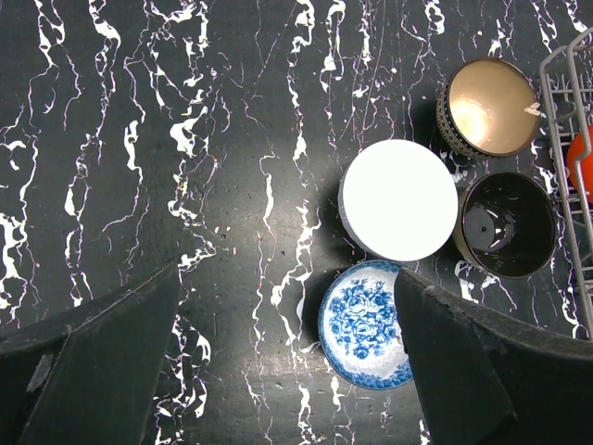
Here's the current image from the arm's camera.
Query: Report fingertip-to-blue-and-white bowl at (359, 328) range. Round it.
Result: ~26 centimetres
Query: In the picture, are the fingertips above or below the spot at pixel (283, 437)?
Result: above
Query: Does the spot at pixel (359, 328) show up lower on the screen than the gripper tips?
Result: yes
